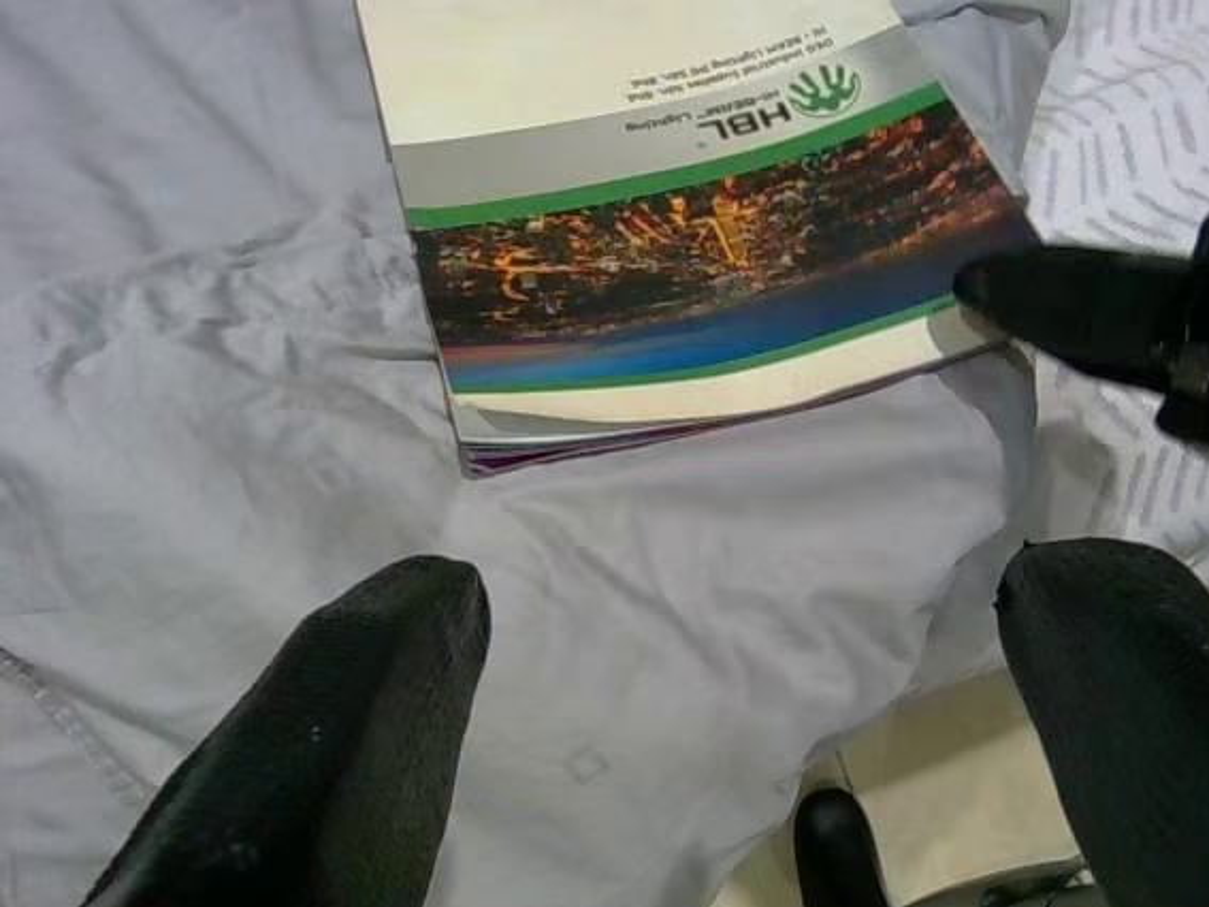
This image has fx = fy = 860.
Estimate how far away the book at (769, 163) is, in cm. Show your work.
Real size ≈ 19.9 cm
Endpoints: (415, 241), (963, 121)
Size in the image = √((963 − 415)² + (241 − 121)²) = 561 px
Distance = focal length × real size / size in the image = 860 × 19.9 / 561 = 30.5 cm
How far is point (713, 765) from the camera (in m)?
0.25
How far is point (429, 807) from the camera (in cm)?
8.2
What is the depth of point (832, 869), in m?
0.70
